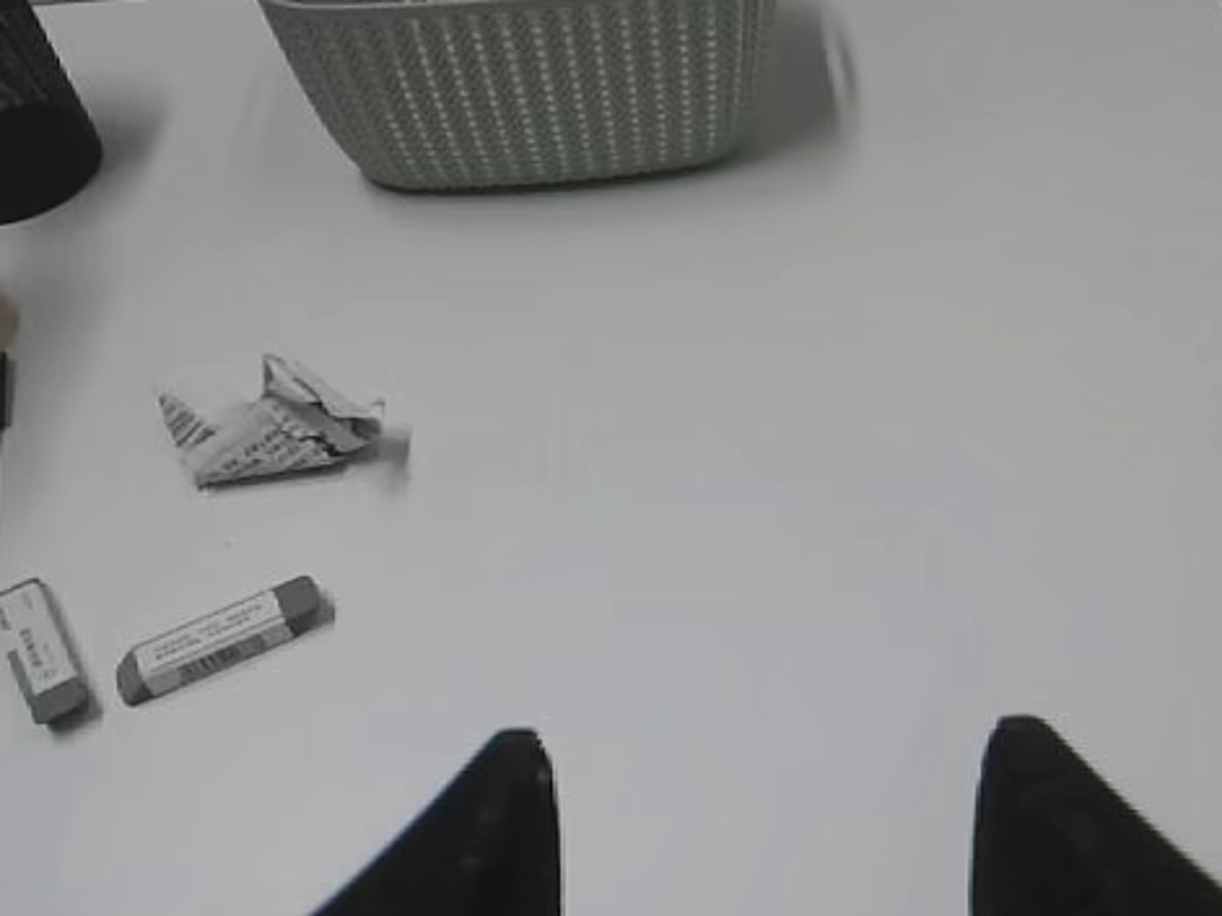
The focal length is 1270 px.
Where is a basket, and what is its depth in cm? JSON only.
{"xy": [452, 89], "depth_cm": 49.0}
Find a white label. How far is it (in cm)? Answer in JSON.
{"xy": [27, 621], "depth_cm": 39.4}
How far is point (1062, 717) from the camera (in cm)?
37.8
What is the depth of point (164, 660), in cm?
38.3
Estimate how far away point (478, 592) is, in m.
0.409
